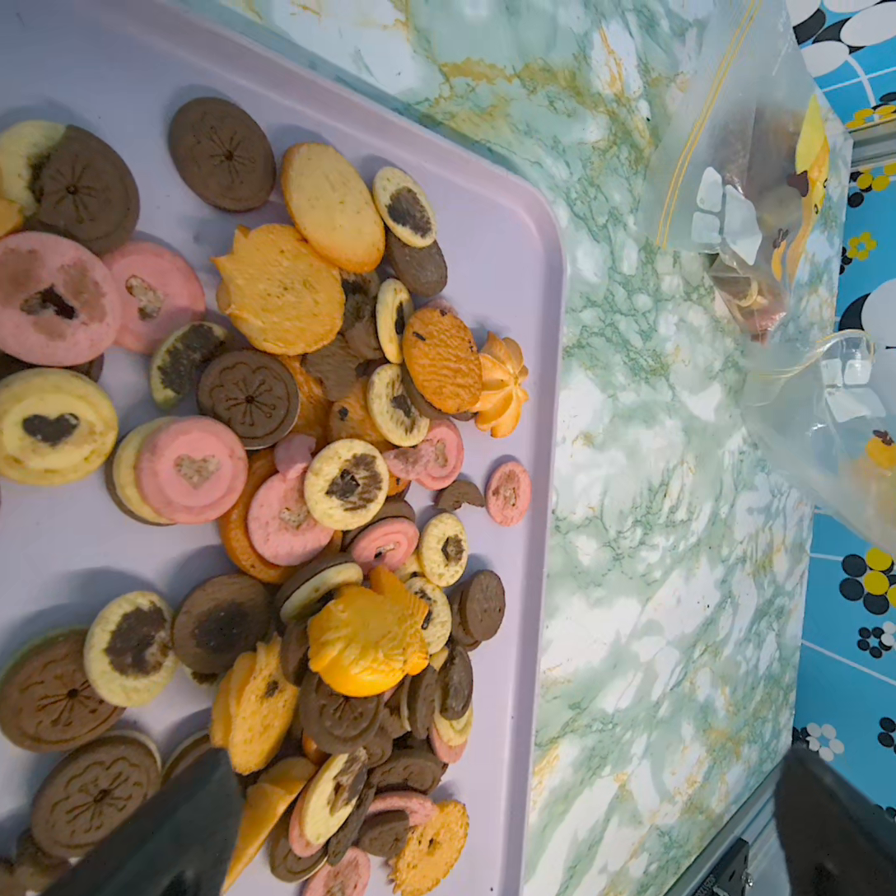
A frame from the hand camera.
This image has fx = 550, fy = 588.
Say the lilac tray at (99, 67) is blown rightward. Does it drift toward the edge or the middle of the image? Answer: the middle
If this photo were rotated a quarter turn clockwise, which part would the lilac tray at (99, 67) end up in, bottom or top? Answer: top
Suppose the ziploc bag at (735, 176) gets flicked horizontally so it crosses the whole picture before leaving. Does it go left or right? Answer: left
